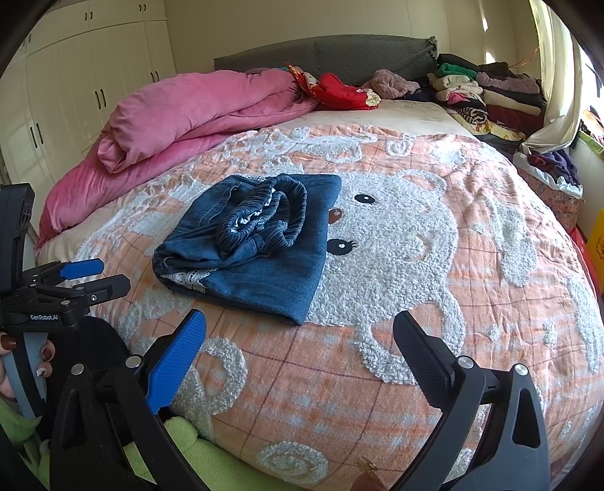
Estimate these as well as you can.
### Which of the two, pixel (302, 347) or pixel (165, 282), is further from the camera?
pixel (165, 282)

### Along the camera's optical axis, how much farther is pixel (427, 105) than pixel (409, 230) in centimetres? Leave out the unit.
80.8

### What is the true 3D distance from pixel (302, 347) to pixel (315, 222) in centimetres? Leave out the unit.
13.0

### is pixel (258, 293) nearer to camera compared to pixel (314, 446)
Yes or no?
no

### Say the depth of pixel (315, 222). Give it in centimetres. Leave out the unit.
25.0

